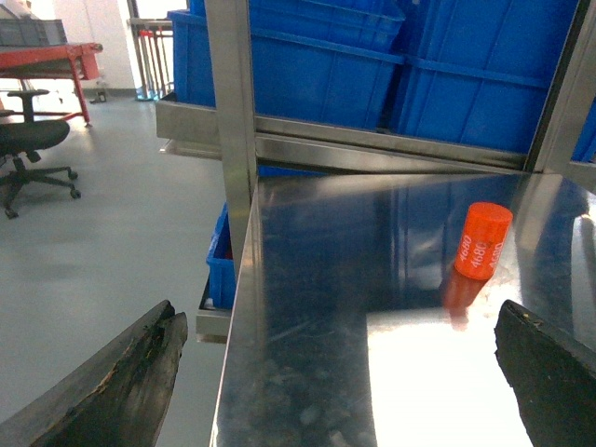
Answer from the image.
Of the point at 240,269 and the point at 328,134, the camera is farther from the point at 328,134.
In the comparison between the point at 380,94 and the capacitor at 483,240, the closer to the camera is the capacitor at 483,240.
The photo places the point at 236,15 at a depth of 583 millimetres.
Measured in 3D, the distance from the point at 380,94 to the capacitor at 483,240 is 495 millimetres.
